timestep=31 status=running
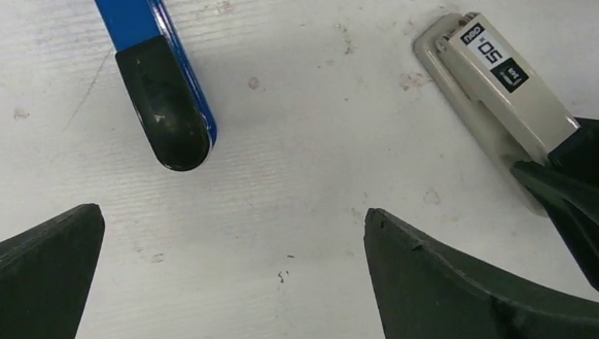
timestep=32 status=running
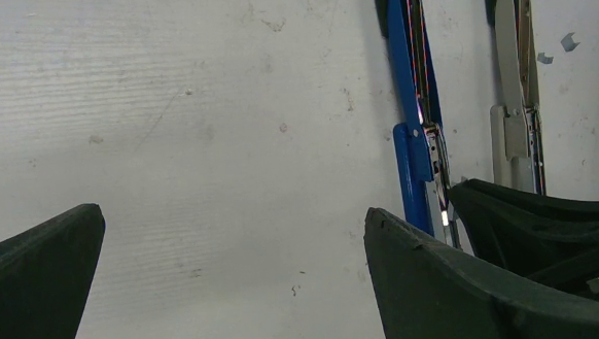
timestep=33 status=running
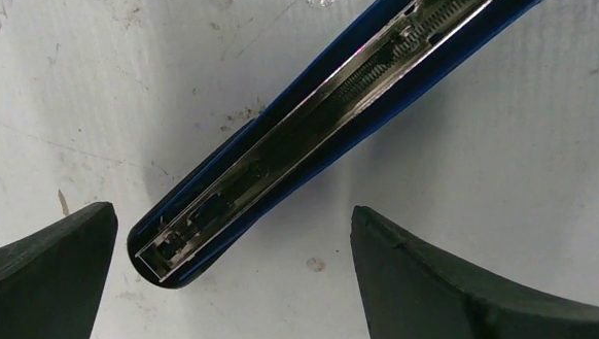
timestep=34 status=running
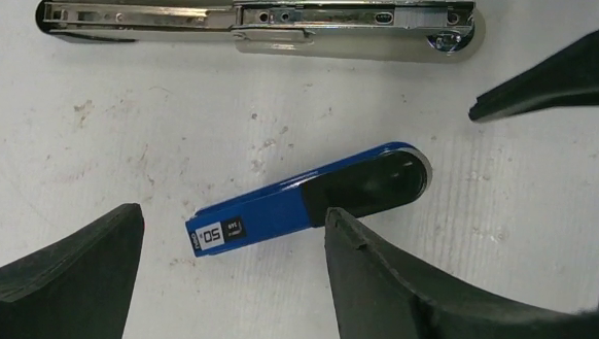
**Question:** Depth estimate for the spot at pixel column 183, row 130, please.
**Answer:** approx. 30.3 cm

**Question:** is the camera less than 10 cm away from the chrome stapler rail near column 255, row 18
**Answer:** no

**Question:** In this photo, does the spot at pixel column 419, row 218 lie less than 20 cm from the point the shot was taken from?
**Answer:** no

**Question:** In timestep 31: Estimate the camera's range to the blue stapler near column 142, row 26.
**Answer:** approx. 20.1 cm

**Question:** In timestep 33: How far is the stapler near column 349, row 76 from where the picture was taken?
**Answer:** approx. 11.4 cm

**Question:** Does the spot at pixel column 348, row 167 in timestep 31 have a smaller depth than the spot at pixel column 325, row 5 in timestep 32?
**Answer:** yes

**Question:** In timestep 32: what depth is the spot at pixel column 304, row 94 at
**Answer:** approx. 34.8 cm

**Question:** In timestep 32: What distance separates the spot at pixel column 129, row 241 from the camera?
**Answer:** approx. 30.1 cm

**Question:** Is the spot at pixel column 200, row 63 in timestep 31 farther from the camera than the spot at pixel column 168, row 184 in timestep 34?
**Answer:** no

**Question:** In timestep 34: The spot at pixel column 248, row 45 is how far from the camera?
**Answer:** approx. 29.3 cm

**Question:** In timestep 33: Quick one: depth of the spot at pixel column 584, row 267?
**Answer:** approx. 14.9 cm

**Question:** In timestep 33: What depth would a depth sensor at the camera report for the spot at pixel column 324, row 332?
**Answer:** approx. 18.0 cm

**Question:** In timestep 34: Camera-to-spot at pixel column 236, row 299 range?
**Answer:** approx. 30.3 cm

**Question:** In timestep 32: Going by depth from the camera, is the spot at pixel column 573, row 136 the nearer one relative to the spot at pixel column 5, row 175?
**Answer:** no

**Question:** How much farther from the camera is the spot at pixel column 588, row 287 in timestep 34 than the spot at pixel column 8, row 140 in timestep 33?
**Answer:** 10.9 cm

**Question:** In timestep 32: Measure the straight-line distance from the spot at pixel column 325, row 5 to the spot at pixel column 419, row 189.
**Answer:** approx. 16.7 cm

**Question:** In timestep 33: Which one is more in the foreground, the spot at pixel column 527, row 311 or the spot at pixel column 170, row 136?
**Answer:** the spot at pixel column 527, row 311

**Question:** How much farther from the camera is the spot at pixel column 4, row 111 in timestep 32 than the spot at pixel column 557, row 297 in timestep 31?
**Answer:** 17.7 cm

